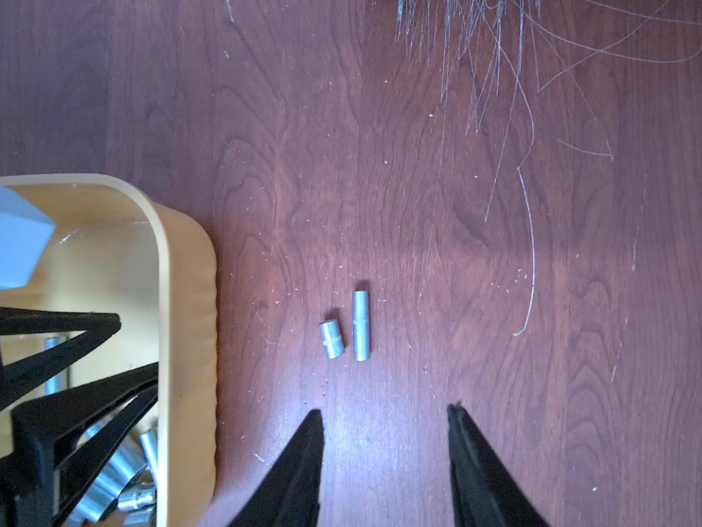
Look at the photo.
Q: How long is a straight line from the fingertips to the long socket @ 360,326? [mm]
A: Around 118 mm to the long socket @ 360,326.
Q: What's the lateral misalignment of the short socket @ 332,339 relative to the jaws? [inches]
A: Something like 1.7 in left.
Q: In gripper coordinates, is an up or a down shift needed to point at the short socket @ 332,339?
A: Shift down.
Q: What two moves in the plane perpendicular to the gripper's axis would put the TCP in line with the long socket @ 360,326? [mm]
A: It's 24 mm left and 46 mm down.
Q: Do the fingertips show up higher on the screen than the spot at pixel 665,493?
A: Yes.
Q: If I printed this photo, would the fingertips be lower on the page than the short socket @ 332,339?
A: Yes.
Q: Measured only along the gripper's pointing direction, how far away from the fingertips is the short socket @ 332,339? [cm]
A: The short socket @ 332,339 is 10.0 cm ahead.
